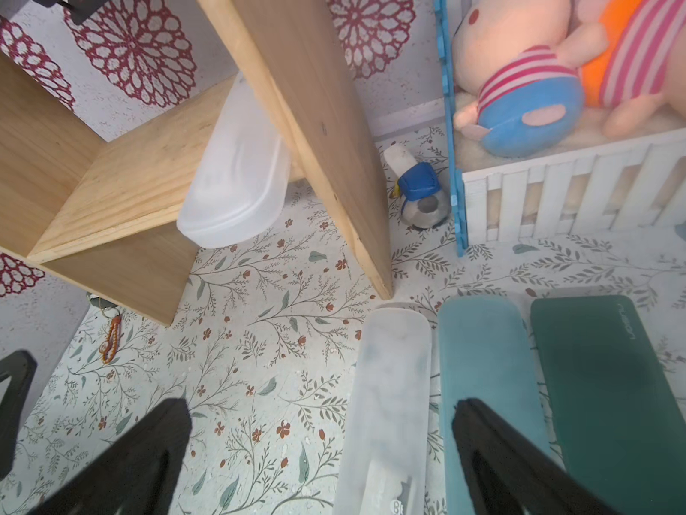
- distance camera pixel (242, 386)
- About 36.8 centimetres.
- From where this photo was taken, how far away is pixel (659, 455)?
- I'd estimate 21.1 centimetres.
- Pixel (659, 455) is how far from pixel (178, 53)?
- Around 71.2 centimetres, point to point.
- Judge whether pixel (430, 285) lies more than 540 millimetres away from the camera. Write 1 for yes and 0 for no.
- 0
